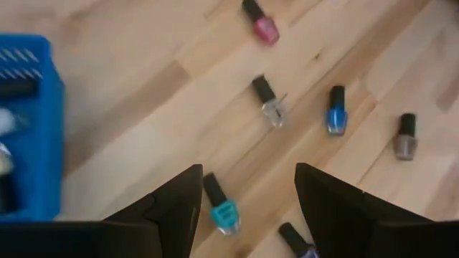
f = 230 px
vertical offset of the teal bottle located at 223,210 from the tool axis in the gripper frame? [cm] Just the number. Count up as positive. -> -9.4
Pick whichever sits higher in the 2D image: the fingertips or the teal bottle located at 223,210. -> the fingertips
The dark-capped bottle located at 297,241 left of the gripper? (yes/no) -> no
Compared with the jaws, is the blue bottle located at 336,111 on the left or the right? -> right
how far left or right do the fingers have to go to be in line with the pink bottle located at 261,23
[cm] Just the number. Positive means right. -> 2.5
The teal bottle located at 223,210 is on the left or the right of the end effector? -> left
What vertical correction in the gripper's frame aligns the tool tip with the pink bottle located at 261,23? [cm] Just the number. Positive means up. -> 8.2
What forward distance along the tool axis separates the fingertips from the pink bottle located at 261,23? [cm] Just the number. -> 20.5
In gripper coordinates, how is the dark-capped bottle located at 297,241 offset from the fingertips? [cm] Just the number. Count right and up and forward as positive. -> (5.8, -13.2, 8.9)
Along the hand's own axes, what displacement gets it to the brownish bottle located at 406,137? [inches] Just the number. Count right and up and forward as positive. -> (8.4, -2.1, 7.0)
